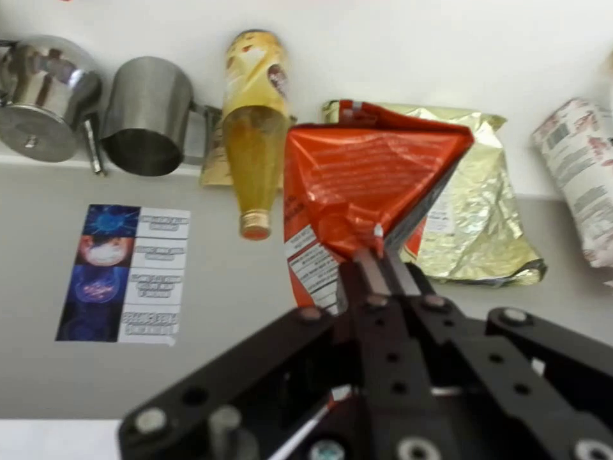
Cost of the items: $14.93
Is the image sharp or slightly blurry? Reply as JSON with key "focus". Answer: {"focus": "slightly blurry"}
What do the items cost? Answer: $14.93
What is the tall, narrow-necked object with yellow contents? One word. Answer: Bottle
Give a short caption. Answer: Gripper holding a red packet
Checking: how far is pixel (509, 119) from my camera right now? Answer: Approximately 0.740m.
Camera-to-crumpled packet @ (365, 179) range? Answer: Approximately 0.161m.
